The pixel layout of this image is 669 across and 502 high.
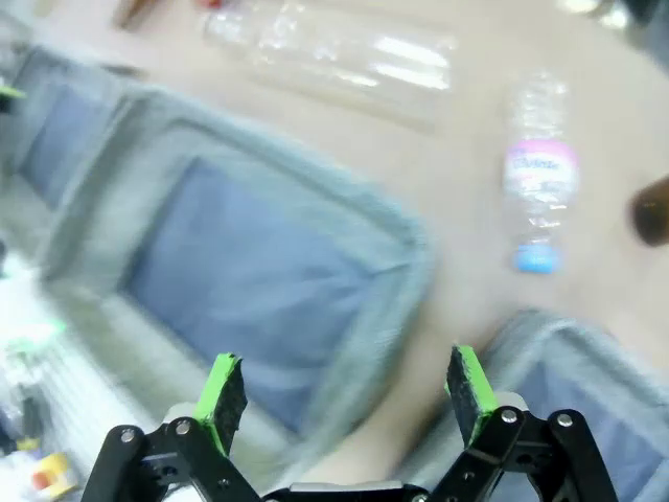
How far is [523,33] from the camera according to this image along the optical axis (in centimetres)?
30.4

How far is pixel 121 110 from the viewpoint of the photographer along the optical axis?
11.40 inches

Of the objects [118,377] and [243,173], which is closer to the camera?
[118,377]

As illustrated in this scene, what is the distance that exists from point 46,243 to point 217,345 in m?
0.193

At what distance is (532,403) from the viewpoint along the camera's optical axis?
0.877 feet

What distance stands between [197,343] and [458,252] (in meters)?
0.252

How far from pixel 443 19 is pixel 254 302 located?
13.20 inches

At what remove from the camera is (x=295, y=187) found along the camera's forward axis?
318 millimetres

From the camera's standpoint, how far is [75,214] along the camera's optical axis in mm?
295

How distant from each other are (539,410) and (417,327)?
129mm

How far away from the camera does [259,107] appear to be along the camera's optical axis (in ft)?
1.156

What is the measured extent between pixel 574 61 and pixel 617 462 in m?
0.387

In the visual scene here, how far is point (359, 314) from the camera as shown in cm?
31.0

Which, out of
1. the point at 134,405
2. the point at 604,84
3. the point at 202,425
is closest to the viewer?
the point at 202,425

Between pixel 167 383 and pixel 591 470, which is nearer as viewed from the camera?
pixel 591 470

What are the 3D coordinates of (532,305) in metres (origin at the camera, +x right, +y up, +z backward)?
(0.163, -0.040, -0.284)

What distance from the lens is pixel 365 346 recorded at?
29.5 cm

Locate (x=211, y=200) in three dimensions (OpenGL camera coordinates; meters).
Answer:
(-0.118, 0.055, -0.347)

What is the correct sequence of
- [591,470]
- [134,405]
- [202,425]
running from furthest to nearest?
[134,405]
[202,425]
[591,470]

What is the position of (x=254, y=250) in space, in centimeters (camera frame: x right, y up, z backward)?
(-7.2, 0.7, -33.4)

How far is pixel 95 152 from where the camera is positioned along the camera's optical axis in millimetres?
290

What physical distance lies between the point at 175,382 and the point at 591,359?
1.161ft

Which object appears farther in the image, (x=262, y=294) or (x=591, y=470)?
(x=262, y=294)
